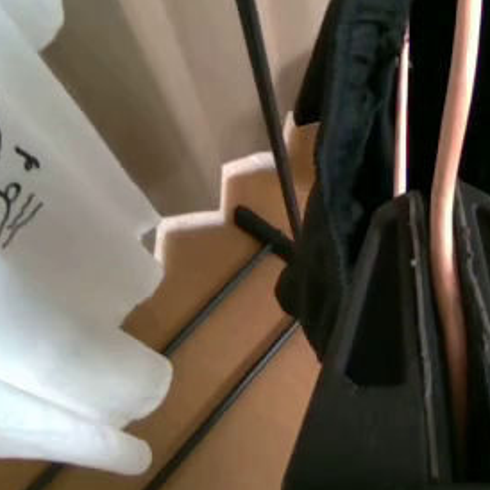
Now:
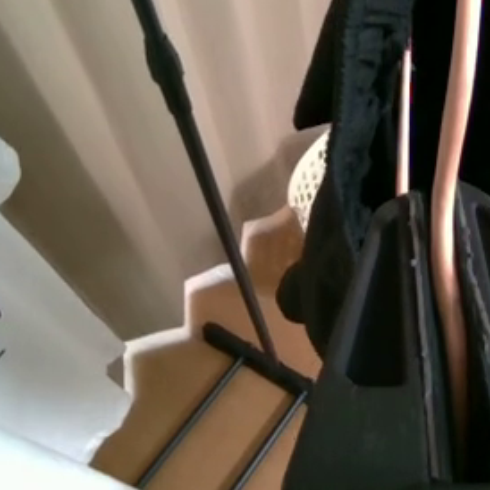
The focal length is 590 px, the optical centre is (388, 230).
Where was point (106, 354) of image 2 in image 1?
[142, 222]
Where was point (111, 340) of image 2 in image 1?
[148, 210]
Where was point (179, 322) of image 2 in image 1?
[215, 206]
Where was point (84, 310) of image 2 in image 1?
[122, 175]
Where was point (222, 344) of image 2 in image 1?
[253, 229]
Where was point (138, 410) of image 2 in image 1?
[169, 283]
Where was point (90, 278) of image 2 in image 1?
[128, 145]
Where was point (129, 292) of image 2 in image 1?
[166, 165]
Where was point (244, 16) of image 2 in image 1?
out of view
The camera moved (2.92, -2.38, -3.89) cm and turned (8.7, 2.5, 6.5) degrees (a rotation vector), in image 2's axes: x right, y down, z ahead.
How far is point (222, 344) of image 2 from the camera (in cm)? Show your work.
In image 1: (253, 229)
Lens distortion: small
Without the rotation = (253, 229) rotated by (-8.7, -2.5, -6.5) degrees = (230, 337)
Shift in x = 230 − 222 = 8 px, too small to triangulate
Estimated depth ≈ 128.9 cm
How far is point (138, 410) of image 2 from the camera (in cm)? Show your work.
In image 1: (169, 283)
Lens distortion: small
Without the rotation = (169, 283) rotated by (-8.7, -2.5, -6.5) degrees = (145, 404)
Shift in x = 145 − 138 = 7 px, too small to triangulate
Estimated depth ≈ 121.6 cm
